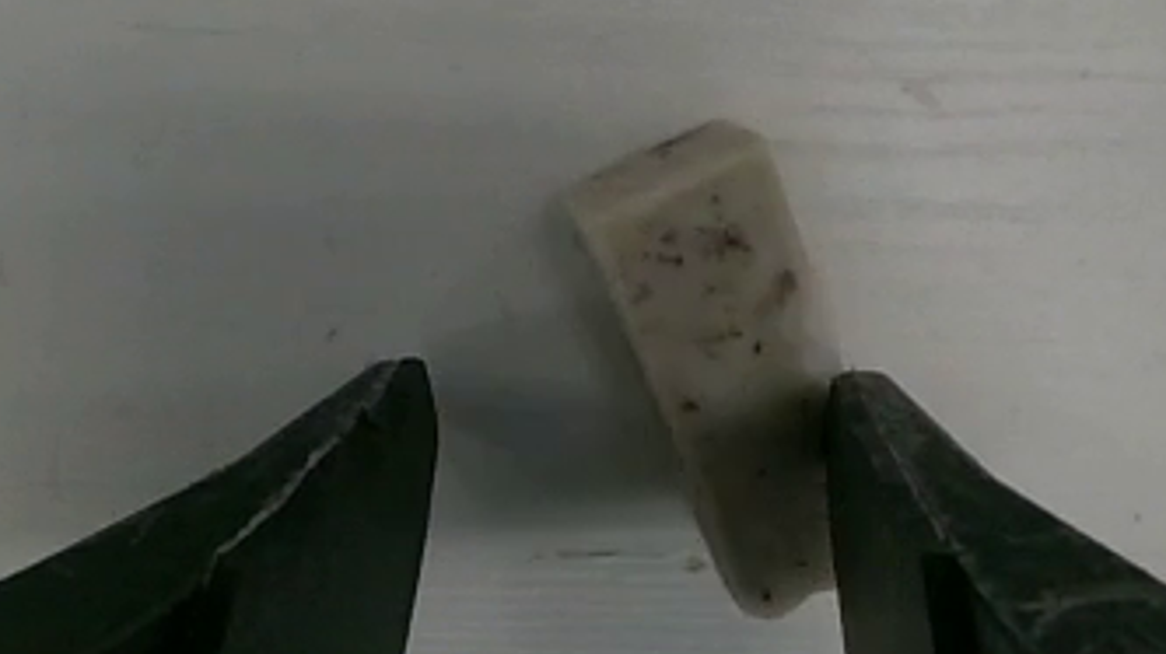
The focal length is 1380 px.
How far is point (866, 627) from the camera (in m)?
0.117
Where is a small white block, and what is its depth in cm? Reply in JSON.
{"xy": [709, 302], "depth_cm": 13.8}
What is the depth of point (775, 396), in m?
0.143
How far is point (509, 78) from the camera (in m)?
0.141
